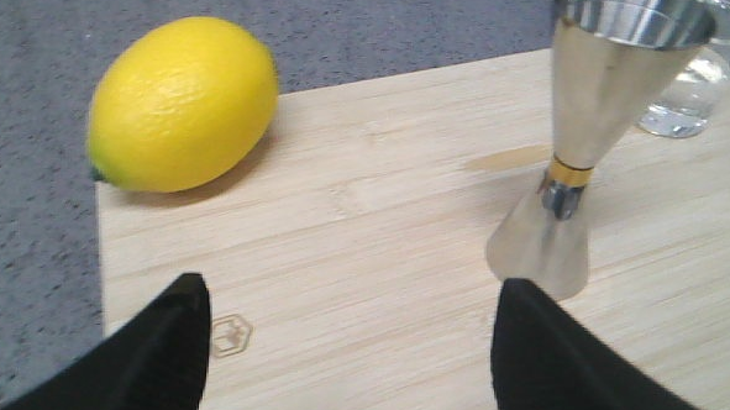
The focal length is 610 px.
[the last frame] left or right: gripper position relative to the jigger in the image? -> Left
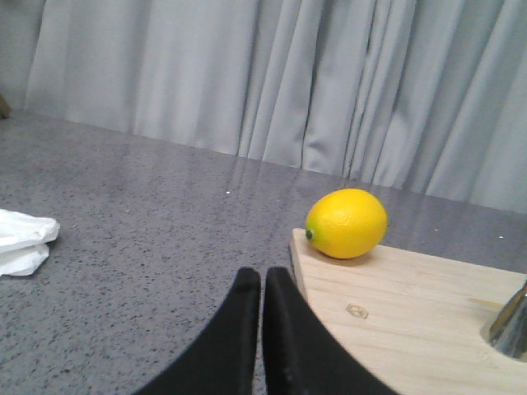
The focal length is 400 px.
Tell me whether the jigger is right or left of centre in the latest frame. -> Right
